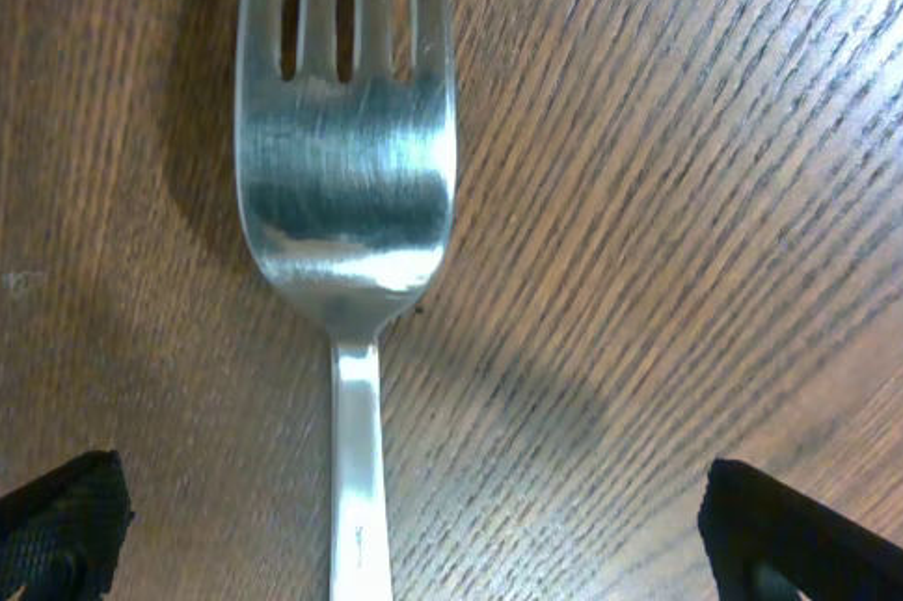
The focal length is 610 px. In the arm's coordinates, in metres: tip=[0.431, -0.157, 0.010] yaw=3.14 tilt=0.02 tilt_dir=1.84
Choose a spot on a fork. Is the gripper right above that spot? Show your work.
Fork: at (343, 144)
Going straight down, the gripper lands at: (408, 412)
Offset right in the picture ≈ -0.008 m
Offset up in the picture ≈ 0.053 m
Picture right, in the arm's axes = (cos(yaw), sin(yaw)) = (cos(3.14), sin(3.14)) = (-1.000, 0.002)
Picture up, in the arm's axes = (-sin(yaw), cos(yaw)) = (-0.002, -1.000)
Move = offset right * picture right + offset up * picture up = -0.008 * (-1.000, 0.002) + 0.053 * (-0.002, -1.000) = (0.008, -0.053) m
Goal = tip + move = (0.431, -0.157) + (0.008, -0.053) = (0.439, -0.210) m
Distance to move = sqrt(0.008^2 + (-0.053)^2) = 0.054 m
Lined up (within 0.02 m)? 0.054 >= 0.02, so no
